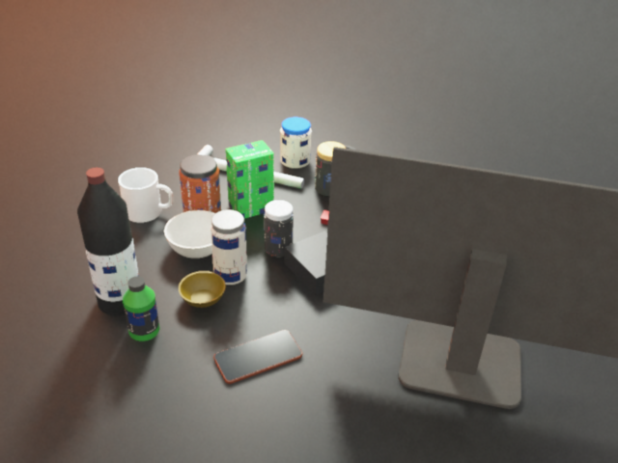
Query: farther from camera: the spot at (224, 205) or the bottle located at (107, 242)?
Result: the spot at (224, 205)
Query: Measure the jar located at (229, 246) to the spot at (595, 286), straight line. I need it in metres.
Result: 0.7 m
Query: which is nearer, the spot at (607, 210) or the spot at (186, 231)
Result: the spot at (607, 210)
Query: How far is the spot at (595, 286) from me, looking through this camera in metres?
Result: 1.1 m
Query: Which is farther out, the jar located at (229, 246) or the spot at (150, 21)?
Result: the spot at (150, 21)
